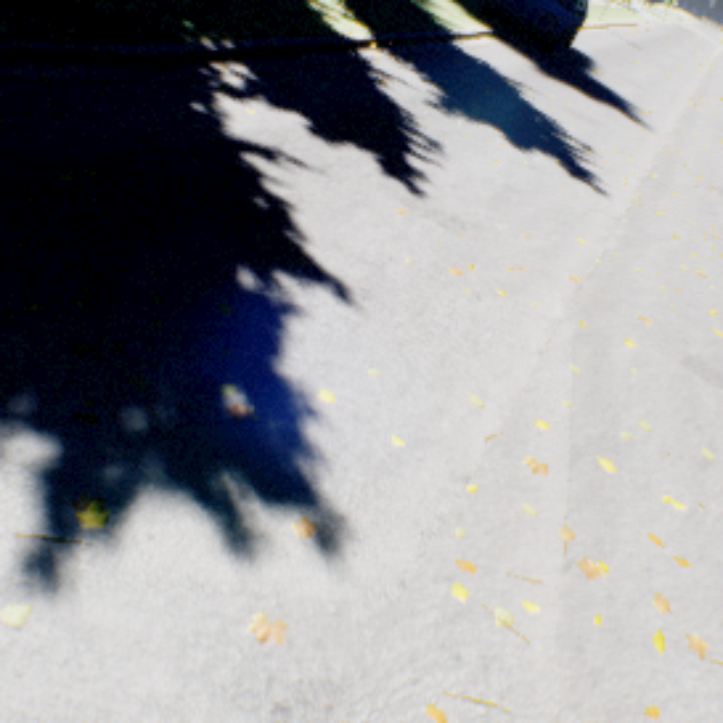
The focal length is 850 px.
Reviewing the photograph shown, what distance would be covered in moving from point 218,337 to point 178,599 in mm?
1670

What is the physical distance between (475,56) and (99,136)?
34.3ft

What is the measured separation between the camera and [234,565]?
11.3 feet

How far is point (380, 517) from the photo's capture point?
3.97m

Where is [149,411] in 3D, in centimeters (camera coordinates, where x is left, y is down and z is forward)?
(93, 19, 392)

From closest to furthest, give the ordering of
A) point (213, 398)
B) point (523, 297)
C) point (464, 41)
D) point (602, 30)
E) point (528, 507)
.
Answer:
1. point (213, 398)
2. point (528, 507)
3. point (523, 297)
4. point (464, 41)
5. point (602, 30)

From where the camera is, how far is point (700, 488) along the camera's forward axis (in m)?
5.32

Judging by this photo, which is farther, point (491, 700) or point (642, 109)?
point (642, 109)

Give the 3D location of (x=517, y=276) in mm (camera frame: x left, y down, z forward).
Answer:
(-1312, -737, 6951)

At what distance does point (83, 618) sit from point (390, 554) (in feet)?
4.28

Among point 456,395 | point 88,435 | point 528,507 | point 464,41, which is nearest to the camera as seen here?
point 88,435

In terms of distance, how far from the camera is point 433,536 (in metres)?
4.01

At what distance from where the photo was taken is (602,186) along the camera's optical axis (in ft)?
34.7

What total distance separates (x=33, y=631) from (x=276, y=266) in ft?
9.71

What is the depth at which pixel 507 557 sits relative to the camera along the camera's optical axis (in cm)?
409

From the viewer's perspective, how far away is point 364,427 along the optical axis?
4.45 meters

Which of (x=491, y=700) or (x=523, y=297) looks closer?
(x=491, y=700)

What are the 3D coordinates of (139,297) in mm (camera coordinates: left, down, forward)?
(1168, -369, 4576)

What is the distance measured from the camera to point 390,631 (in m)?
3.48

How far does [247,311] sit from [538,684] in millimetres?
2463

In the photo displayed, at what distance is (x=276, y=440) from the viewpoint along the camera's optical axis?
4103 millimetres

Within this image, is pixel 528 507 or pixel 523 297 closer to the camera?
pixel 528 507

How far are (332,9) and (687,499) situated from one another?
9.96 meters
